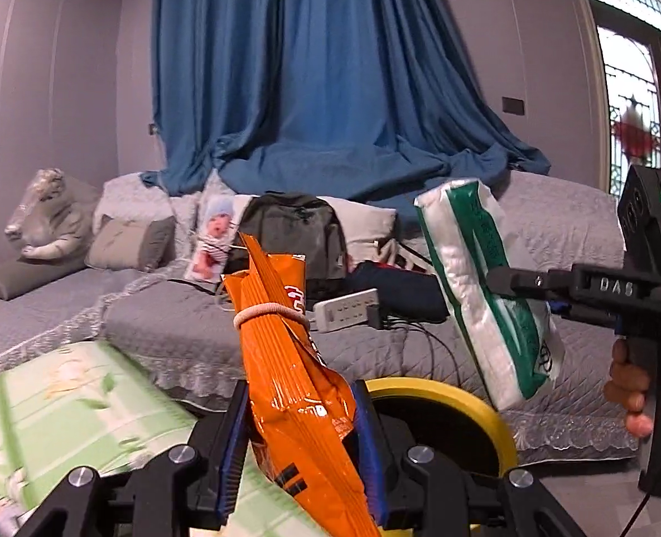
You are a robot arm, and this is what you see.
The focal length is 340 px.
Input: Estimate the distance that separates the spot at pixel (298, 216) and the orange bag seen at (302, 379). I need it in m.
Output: The distance is about 1.127 m.
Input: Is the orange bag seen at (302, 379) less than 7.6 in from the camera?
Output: Yes.
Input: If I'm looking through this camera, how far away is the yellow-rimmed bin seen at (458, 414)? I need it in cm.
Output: Approximately 43.7 cm.
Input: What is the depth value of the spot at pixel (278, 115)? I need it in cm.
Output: It's about 159.9 cm away.
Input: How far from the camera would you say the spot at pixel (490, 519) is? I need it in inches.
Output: Its depth is about 2.2 in.
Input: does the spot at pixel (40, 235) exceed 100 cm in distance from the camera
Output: Yes.
